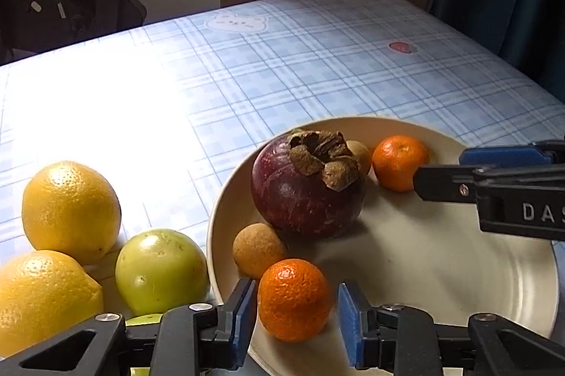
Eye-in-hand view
A gripper closing on the dark purple mangosteen needs an opening of about 0.059 m.
Comparing how far the beige plate and the green apple are from the camera, the farther is the beige plate.
Seen from the camera, the dark purple mangosteen lies at a depth of 0.207 m.
